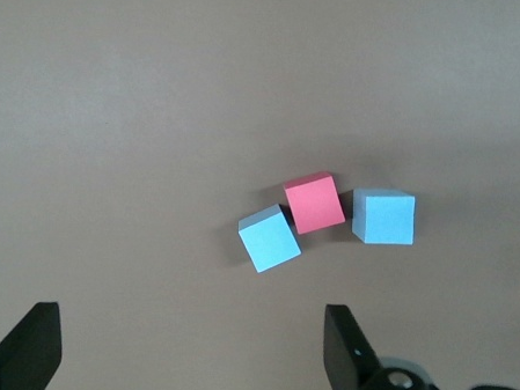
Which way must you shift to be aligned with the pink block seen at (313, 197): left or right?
Pretty sure it's right.
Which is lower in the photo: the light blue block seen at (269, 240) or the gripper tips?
The gripper tips are lower in the photo.
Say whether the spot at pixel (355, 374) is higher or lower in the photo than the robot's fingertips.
In the photo, the spot at pixel (355, 374) appears lower than the robot's fingertips.
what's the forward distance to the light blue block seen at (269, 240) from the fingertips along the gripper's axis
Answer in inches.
15.5 in or so.
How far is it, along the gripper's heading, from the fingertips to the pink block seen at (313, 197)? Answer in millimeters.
About 392 mm, forward only.
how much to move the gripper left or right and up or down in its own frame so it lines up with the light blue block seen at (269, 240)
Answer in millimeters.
It's 71 mm to the right and 72 mm down.
